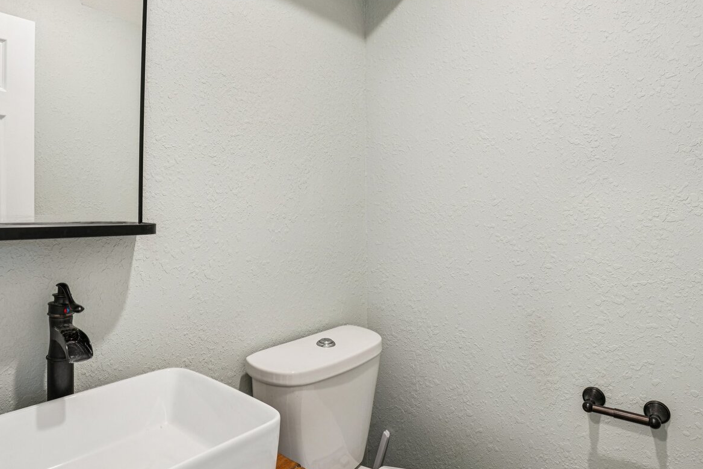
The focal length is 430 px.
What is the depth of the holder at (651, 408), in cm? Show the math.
Opposite edges: (582, 396), (670, 417)
Physical size ≈ 24.9 cm
Size in pixels = √((670 - 582)² + (417 - 396)²) = 90 px
Depth = focal length · physical size / size in pixels = 430 · 24.9 / 90 = 119.0 cm
